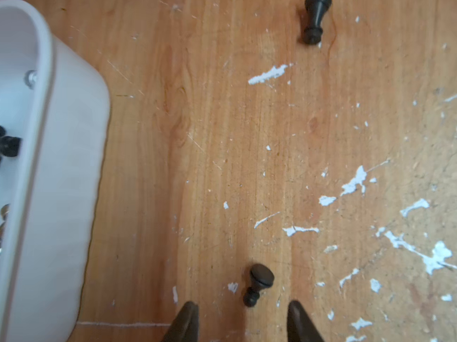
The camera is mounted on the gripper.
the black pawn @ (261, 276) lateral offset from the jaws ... Right 1.2 cm.
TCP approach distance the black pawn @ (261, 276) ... 3.7 cm.
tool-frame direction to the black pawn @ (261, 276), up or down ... Down.
